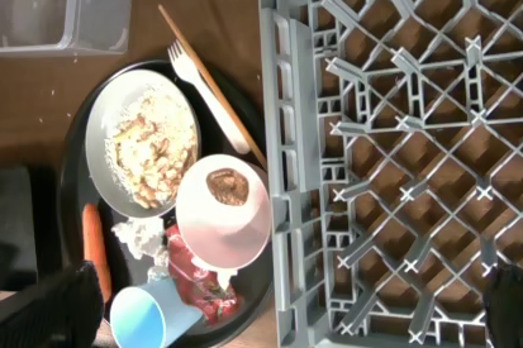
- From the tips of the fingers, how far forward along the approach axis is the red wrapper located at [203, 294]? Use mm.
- 274mm.
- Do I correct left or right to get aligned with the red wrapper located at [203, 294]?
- Left.
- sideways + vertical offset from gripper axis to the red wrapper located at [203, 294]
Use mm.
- Left by 105mm, then down by 285mm.
